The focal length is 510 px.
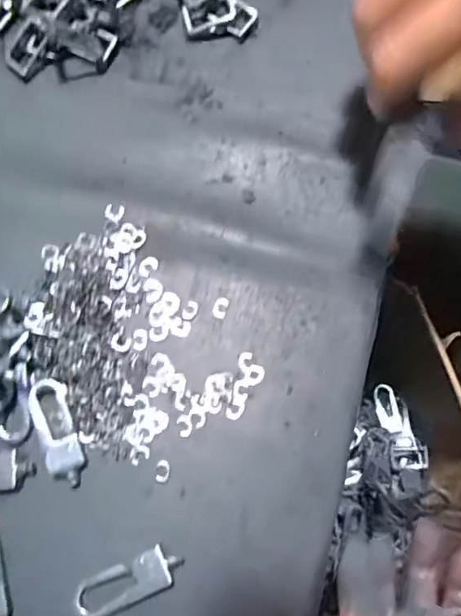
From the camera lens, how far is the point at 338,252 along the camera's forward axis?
23.8 centimetres

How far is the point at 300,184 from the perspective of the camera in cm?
24.8

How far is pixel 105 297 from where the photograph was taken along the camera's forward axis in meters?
0.23

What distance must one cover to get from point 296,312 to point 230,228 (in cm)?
4.9

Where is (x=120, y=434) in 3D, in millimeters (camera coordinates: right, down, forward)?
(-45, 52, 208)

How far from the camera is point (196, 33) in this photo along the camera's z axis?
10.54 inches

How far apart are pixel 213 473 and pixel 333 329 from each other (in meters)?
0.08

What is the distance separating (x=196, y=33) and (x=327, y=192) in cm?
10.6

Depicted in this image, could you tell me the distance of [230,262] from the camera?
233 mm

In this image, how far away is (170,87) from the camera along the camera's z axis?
26.2 cm

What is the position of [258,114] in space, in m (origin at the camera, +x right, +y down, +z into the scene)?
(0.014, -0.094, 0.259)

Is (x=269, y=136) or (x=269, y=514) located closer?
(x=269, y=514)

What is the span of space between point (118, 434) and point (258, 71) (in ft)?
0.62

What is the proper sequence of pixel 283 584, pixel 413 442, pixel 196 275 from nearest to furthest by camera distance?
pixel 283 584 < pixel 196 275 < pixel 413 442

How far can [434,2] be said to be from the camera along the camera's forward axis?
6.90 inches

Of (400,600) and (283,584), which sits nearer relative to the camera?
(283,584)

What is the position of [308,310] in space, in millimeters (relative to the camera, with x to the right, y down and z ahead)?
(35, 1, 229)

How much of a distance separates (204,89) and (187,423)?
0.537ft

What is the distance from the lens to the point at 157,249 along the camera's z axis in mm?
233

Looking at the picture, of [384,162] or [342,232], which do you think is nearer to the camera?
[384,162]

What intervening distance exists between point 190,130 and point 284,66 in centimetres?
5.9

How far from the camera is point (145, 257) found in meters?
0.23

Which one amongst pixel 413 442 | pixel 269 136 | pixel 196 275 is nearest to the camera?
pixel 196 275
